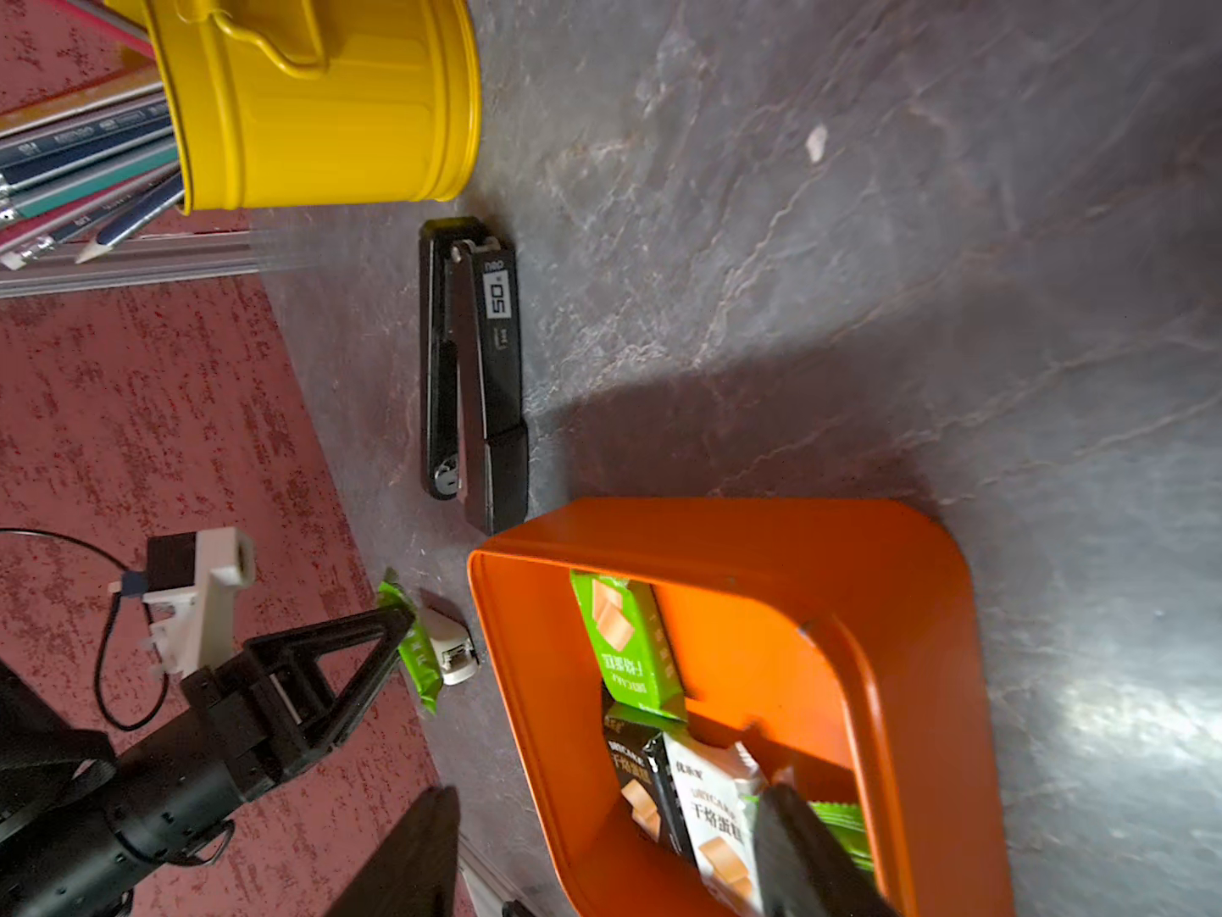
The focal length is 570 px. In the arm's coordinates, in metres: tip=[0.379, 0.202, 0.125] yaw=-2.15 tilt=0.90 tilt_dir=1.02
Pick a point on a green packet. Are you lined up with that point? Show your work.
Green packet: at (414, 654)
Spot straight below the gripper: (924, 568)
Gap right in the image ≈ -0.242 m
Gap up in the image ≈ -0.160 m
Image right, in the arm's axes = (cos(yaw), sin(yaw)) = (cos(-2.15), sin(-2.15)) = (-0.547, -0.837)
Image up, in the arm's axes = (-sin(yaw), cos(yaw)) = (0.837, -0.547)
Move = gap right · image right + gap up · image up = -0.242 · (-0.547, -0.837) + (-0.160) · (0.837, -0.547) = (-0.002, 0.290) m
Target = tip + move = (0.379, 0.202) + (-0.002, 0.290) = (0.377, 0.492) m
Distance to move = √((-0.002)² + 0.290²) = 0.290 m
Lined up (within 0.02 m)? 0.290 ≥ 0.02, so no
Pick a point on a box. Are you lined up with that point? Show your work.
Box: at (618, 602)
Spot straight below the gripper: (924, 568)
Gap right in the image ≈ -0.106 m
Gap up in the image ≈ -0.065 m
Image right, in the arm's axes = (cos(yaw), sin(yaw)) = (cos(-2.15), sin(-2.15)) = (-0.547, -0.837)
Image up, in the arm's axes = (-sin(yaw), cos(yaw)) = (0.837, -0.547)
Move = gap right · image right + gap up · image up = -0.106 · (-0.547, -0.837) + (-0.065) · (0.837, -0.547) = (0.004, 0.124) m
Target = tip + move = (0.379, 0.202) + (0.004, 0.124) = (0.383, 0.326) m
Distance to move = √(0.004² + 0.124²) = 0.124 m
Lined up (within 0.02 m)? 0.124 ≥ 0.02, so no
